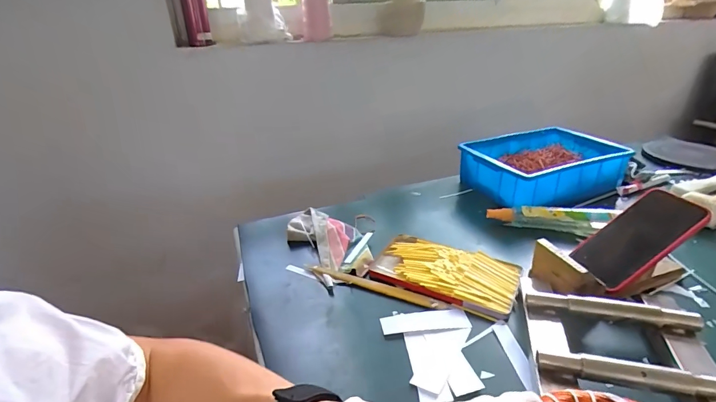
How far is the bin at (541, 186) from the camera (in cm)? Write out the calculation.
Edge pixels: (460, 157), (635, 154)
True size across the line of sight: about 35.9 cm
Size in pixels = sqrt((635 - 460)^2 + (157 - 154)^2) = 175 px
Focal length: about 390 px
Distance from the camera = focal length * true size / size in pixels = 390 * 35.9 / 175 = 80.0 cm
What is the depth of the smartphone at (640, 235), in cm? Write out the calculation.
Edge pixels: (593, 278), (691, 202)
True size across the line of sight: about 16.4 cm
Size in pixels = sqrt((691 - 593)^2 + (278 - 202)^2) = 124 px
Distance from the camera = focal length * true size / size in pixels = 390 * 16.4 / 124 = 51.6 cm
